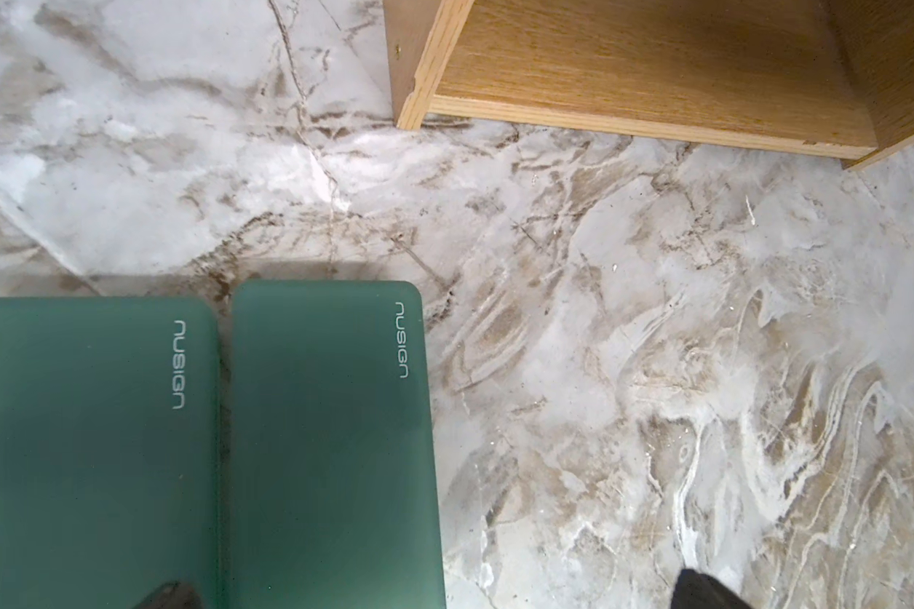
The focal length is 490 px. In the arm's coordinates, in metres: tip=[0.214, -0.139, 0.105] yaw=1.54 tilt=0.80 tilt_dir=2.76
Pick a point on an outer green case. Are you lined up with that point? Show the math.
Outer green case: at (79, 466)
Spot straight below the gripper: (366, 549)
Error right in the image ≈ -0.084 m
Error up in the image ≈ 0.025 m
Image right, in the arm's axes = (cos(yaw), sin(yaw)) = (cos(1.54), sin(1.54)) = (0.031, 1.000)
Image up, in the arm's axes = (-sin(yaw), cos(yaw)) = (-1.000, 0.031)
Move = error right × image right + error up × image up = -0.084 × (0.031, 1.000) + 0.025 × (-1.000, 0.031) = (-0.028, -0.083) m
Target = tip + move = (0.214, -0.139) + (-0.028, -0.083) = (0.186, -0.222) m
Distance to move = √((-0.028)² + (-0.083)²) = 0.088 m
Lined up (within 0.02 m)? 0.088 ≥ 0.02, so no
